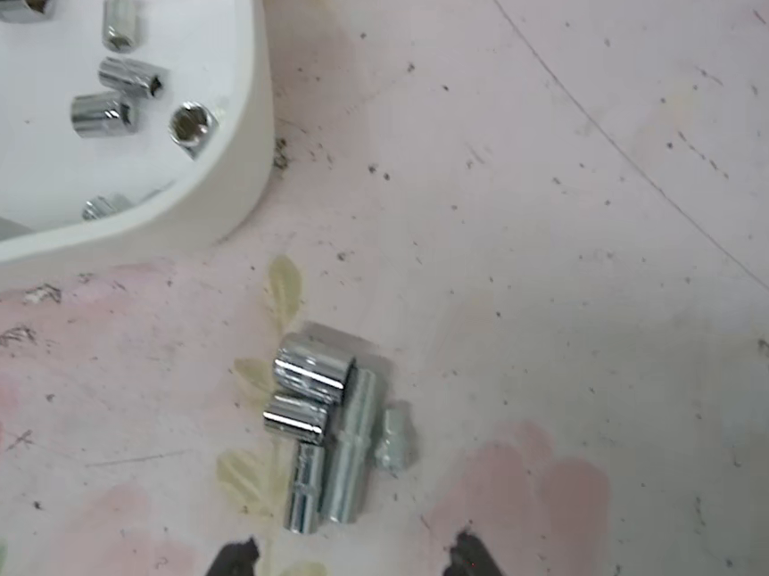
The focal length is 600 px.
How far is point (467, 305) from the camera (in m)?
0.213
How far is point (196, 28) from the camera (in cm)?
26.3
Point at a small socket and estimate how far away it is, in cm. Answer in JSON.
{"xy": [103, 116], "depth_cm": 25.4}
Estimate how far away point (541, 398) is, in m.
0.200
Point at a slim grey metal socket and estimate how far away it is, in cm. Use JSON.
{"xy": [342, 502], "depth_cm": 20.1}
